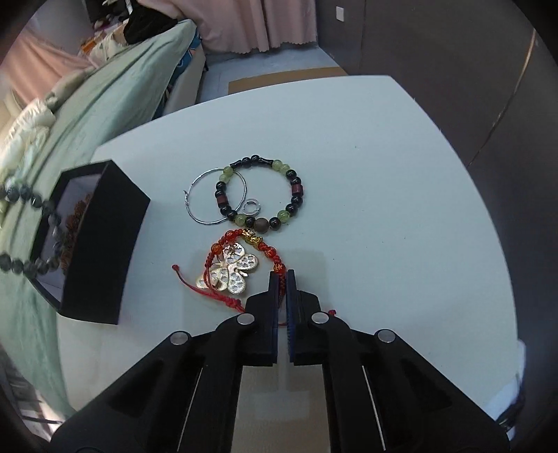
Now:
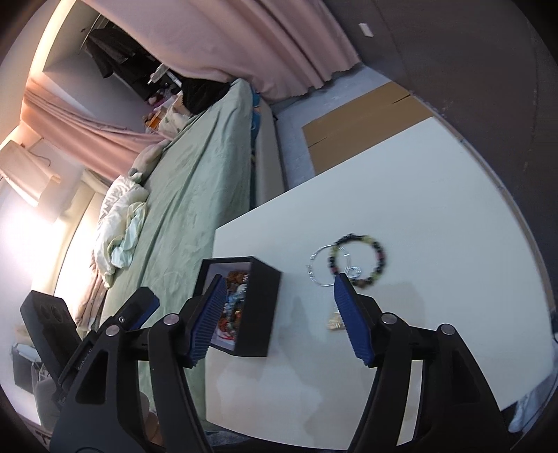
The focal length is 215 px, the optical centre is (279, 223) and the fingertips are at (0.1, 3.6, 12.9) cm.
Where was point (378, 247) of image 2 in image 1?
[293, 177]
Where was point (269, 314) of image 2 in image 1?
[121, 257]
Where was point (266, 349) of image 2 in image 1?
[118, 313]
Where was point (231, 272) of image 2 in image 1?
[89, 193]
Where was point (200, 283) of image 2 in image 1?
[52, 202]
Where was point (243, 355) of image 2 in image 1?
[78, 319]
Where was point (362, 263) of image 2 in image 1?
[265, 198]
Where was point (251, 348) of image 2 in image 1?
[89, 307]
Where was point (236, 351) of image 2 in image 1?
[64, 306]
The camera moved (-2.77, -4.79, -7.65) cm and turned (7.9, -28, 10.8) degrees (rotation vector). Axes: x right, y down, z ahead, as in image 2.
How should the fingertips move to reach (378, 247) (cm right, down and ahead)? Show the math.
In image 1: (293, 177)
Lens distortion: small
Without the rotation = (293, 177) rotated by (-7.9, 28, -10.8) degrees = (402, 190)
Shift in y = 190 - 247 = -57 px
Pixels from centre = 190 - 223 = -33 px
Depth = (focal length * move down - pixels from centre * move ahead) / shift = (215 * (-4.79) - (-33) * (-7.65)) / (-57) = (-1029.85 - 252.45) / (-57) = -1282.3 / (-57) = 22.5 cm
Right of the camera ~ 11.2 cm
Down from the camera ~ 2.7 cm
From the fingertips = (right, down, depth) - fingertips = (11.2, 2.7, 22.5) - (0.1, 3.6, 12.9) = (11.1, -0.9, 9.6) cm
Would closing now pinch that exact spot? no
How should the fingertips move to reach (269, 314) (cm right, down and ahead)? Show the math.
In image 1: (121, 257)
Lens distortion: significant, but it mostly cancels in the depth
Without the rotation = (121, 257) rotated by (-7.9, 28, -10.8) degrees = (254, 295)
Shift in y = 295 - 314 = -19 px
Pixels from centre = 295 - 223 = 72 px
Depth = (focal length * move down - pixels from centre * move ahead) / shift = (215 * (-4.79) - 72 * (-7.65)) / (-19) = (-1029.85 - (-550.8)) / (-19) = -479.05 / (-19) = 25.2 cm
Right of the camera ~ -1.3 cm
Down from the camera ~ 11.4 cm
From the fingertips = (right, down, depth) - fingertips = (-1.3, 11.4, 25.2) - (0.1, 3.6, 12.9) = (-1.4, 7.8, 12.3) cm
Would closing now pinch that exact spot? no
